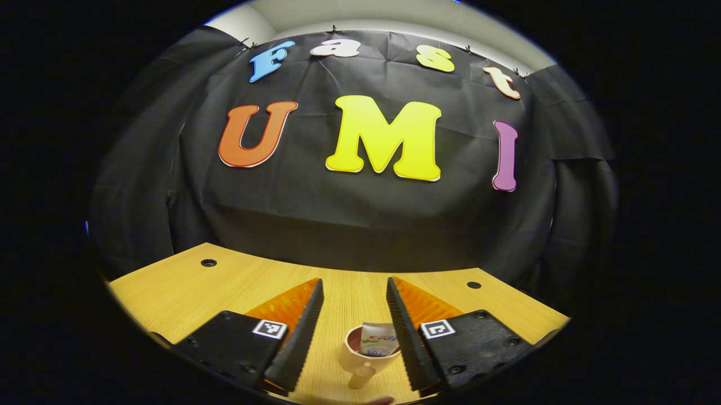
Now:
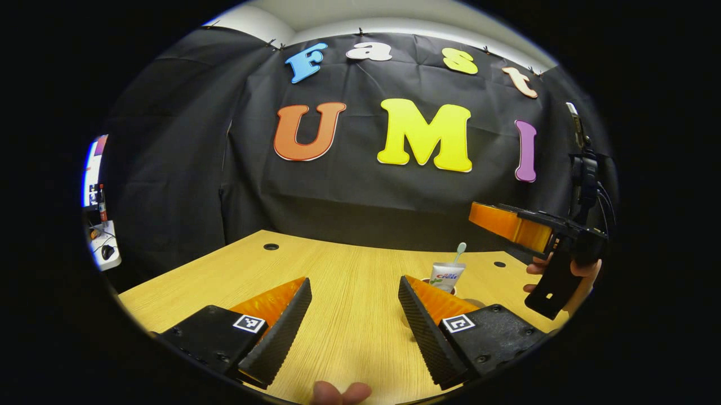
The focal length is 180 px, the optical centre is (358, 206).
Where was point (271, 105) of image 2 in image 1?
[225, 105]
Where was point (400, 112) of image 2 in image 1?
[356, 110]
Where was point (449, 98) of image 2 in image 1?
[417, 96]
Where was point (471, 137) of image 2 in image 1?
[440, 140]
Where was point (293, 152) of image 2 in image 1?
[235, 157]
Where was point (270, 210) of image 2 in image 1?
[211, 222]
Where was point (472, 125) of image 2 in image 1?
[442, 125]
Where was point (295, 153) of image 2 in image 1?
[238, 158]
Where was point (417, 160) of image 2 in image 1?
[373, 167]
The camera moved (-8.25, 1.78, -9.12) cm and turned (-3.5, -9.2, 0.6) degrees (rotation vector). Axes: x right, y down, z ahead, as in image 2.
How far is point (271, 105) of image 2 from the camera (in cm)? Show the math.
In image 1: (225, 105)
Lens distortion: too large to triangulate
Depth by eye ≈ 58.6 cm
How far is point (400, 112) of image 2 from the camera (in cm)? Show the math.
In image 1: (356, 110)
Lens distortion: too large to triangulate
Depth by eye ≈ 55.8 cm
